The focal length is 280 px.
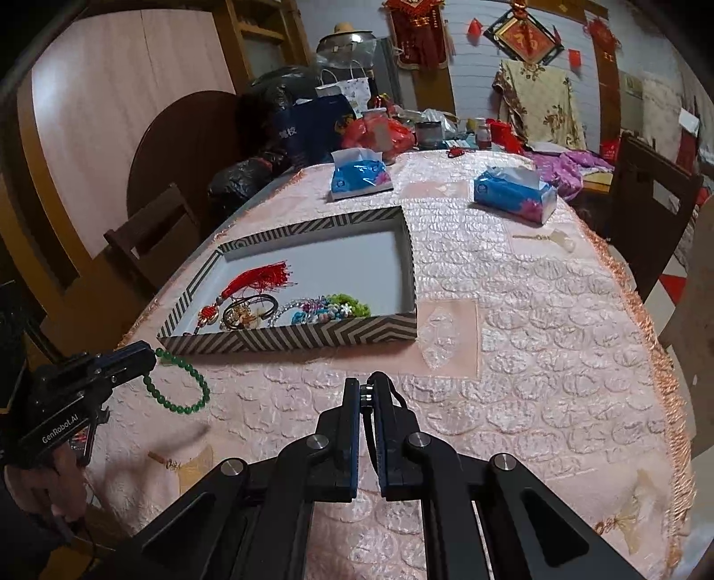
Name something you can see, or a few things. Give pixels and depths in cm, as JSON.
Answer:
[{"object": "box", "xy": [290, 341], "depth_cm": 26.7}]

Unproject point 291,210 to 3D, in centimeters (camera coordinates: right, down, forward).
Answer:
(-15.3, -23.8, 57.4)

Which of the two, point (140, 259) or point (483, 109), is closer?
point (140, 259)

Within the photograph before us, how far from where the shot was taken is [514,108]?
1.716m

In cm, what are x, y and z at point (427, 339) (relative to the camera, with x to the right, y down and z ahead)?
(6.4, 2.1, 25.2)

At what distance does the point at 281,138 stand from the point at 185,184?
52.4 cm

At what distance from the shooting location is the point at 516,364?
0.210m

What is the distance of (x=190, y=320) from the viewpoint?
0.360m

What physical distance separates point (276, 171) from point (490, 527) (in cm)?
129.6

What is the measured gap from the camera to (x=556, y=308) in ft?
0.780

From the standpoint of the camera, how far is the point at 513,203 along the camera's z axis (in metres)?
0.369

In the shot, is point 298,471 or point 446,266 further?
point 446,266

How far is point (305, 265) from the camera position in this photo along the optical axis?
1.263ft

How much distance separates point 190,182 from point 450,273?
4.029 feet

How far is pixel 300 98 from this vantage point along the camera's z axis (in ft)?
3.411

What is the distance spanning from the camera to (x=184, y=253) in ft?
2.840

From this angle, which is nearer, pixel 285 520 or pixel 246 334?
pixel 285 520

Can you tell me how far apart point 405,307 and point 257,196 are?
0.716 m
